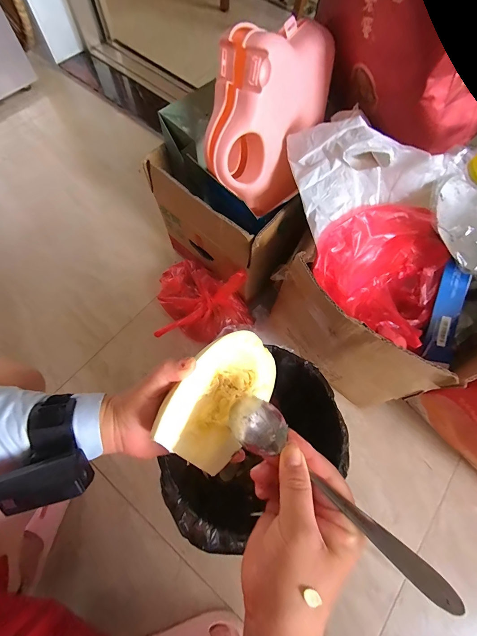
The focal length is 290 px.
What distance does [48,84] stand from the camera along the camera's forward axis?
3.466ft

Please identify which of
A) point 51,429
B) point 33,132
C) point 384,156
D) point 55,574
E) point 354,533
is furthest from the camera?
point 33,132

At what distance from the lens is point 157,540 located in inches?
22.35

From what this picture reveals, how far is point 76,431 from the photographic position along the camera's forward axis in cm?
26.8

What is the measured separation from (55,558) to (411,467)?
2.397 feet

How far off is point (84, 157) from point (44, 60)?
0.438 meters

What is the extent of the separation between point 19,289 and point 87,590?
98.7 centimetres

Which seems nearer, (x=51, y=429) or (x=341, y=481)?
(x=341, y=481)

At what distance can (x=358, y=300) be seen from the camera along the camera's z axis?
0.455 metres

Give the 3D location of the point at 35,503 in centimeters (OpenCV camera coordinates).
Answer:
(-16.8, 15.3, 23.6)

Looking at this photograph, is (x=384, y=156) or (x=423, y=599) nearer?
(x=384, y=156)

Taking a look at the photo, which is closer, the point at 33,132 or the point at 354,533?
the point at 354,533

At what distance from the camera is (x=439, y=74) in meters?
0.365

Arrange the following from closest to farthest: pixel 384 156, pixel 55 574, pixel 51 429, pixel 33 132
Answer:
pixel 51 429, pixel 384 156, pixel 55 574, pixel 33 132

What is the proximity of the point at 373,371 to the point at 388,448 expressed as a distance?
0.914ft

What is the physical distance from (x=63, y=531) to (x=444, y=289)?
2.715ft

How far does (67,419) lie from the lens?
0.267 m

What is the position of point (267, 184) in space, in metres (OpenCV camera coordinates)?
(0.052, -0.236, 0.506)

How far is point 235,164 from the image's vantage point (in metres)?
0.501

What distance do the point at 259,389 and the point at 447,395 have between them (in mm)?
471

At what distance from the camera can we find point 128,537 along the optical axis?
0.567 meters

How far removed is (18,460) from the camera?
25.8 centimetres

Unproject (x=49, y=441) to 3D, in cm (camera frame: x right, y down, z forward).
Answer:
(-17.3, 11.3, 26.2)
